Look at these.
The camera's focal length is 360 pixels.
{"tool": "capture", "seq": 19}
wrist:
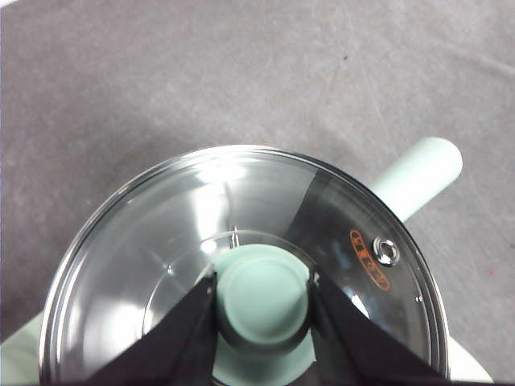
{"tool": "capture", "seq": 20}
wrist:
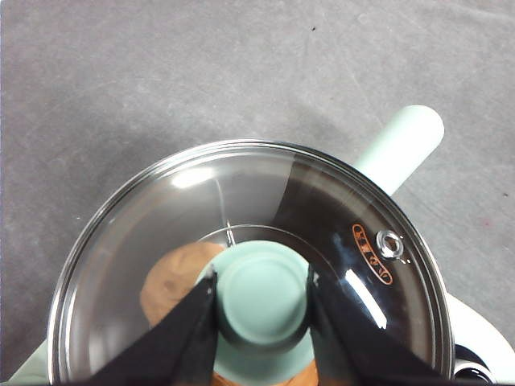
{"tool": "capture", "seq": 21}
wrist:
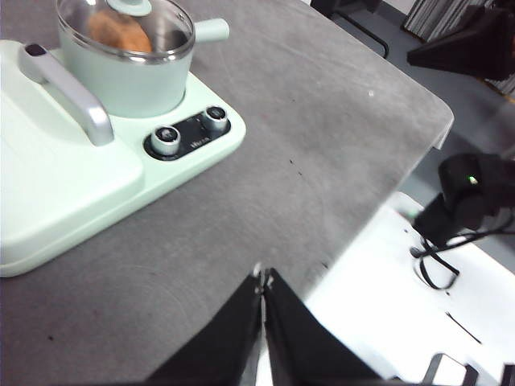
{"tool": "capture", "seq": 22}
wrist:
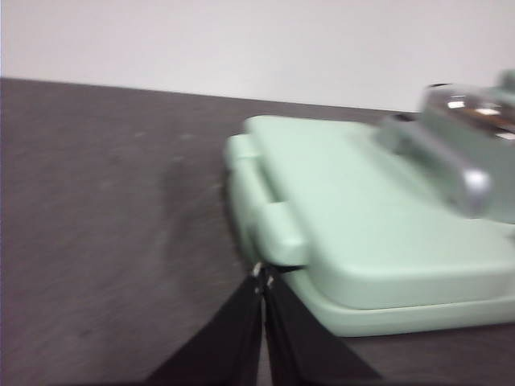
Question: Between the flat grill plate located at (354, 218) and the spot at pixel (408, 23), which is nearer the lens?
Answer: the flat grill plate located at (354, 218)

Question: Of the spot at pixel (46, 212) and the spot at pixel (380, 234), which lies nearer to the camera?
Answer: the spot at pixel (380, 234)

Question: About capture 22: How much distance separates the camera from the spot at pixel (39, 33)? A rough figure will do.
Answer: 592 millimeters

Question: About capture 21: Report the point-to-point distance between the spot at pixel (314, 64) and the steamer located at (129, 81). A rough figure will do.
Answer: 495 millimeters

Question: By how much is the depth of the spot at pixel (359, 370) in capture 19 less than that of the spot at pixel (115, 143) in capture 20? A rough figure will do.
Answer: 261 millimeters

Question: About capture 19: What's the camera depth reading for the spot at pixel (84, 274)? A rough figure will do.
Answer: 154 millimeters

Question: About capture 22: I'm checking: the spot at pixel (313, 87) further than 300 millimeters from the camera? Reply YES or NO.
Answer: YES

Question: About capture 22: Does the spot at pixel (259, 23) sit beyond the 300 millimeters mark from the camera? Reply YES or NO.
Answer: YES

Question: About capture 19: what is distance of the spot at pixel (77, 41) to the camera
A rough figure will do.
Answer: 374 millimeters

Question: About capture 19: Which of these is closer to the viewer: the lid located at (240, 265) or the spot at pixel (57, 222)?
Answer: the lid located at (240, 265)

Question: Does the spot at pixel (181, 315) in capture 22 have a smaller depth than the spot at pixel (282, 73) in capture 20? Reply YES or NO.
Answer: YES

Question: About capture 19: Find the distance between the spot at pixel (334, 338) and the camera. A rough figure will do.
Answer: 87 millimeters

